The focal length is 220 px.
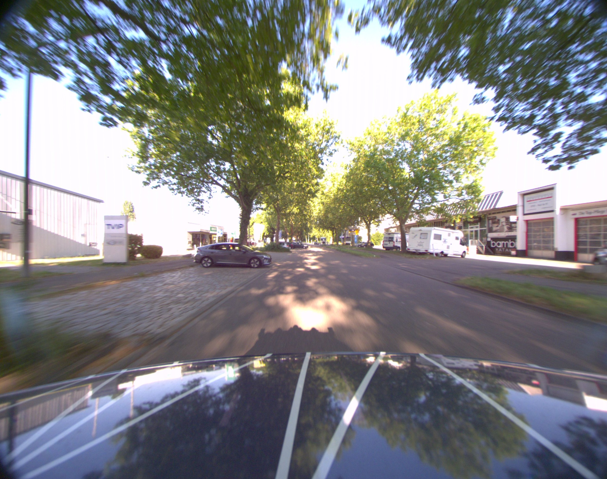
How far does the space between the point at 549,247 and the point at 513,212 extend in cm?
575

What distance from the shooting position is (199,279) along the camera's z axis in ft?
32.1

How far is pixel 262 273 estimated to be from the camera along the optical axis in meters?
11.6

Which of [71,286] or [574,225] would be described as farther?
[574,225]

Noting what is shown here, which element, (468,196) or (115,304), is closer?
(115,304)

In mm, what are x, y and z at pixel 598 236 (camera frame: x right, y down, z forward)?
(27872, -296, 20174)

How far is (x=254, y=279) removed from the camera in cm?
982

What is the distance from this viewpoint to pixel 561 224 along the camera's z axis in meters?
20.5

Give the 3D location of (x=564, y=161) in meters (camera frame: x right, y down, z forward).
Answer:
(9.55, -2.85, 7.89)

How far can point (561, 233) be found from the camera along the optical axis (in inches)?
807

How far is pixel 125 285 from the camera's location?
8.12m

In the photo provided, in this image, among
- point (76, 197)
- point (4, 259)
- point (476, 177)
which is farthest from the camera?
point (476, 177)

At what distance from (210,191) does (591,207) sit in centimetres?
3252

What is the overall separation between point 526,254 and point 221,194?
33.5 metres

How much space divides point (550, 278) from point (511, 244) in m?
24.2

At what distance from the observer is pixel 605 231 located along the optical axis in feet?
66.9

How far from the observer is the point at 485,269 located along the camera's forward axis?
37.0 feet

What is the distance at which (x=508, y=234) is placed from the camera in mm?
26546

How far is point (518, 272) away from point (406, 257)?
1007cm

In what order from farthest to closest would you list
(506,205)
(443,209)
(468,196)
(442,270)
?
1. (506,205)
2. (443,209)
3. (468,196)
4. (442,270)

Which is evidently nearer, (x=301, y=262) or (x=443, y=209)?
(x=301, y=262)

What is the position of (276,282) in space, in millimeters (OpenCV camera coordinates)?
(-1101, 1761, 9091)

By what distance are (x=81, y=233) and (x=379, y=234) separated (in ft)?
211
